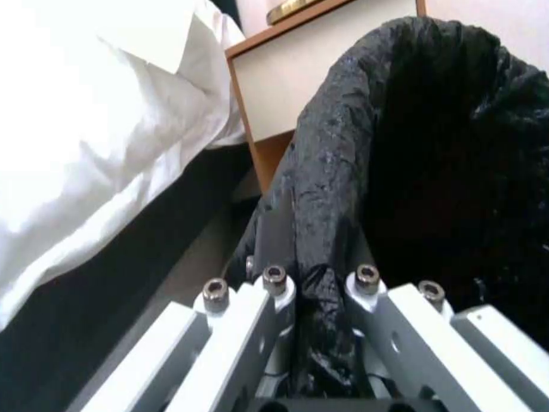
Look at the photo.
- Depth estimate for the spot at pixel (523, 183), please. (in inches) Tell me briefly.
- Close to 7.3 inches.
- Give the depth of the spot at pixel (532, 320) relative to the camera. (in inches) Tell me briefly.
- About 7.6 inches from the camera.
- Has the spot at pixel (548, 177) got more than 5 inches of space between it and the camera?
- Yes.
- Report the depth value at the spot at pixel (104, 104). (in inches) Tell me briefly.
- About 14.7 inches.
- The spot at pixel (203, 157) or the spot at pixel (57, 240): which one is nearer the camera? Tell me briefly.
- The spot at pixel (57, 240) is in front.
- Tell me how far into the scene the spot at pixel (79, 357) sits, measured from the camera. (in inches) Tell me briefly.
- Maybe 14.6 inches.
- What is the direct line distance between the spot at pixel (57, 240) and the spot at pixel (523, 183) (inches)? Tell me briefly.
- Best guess: 16.5 inches.
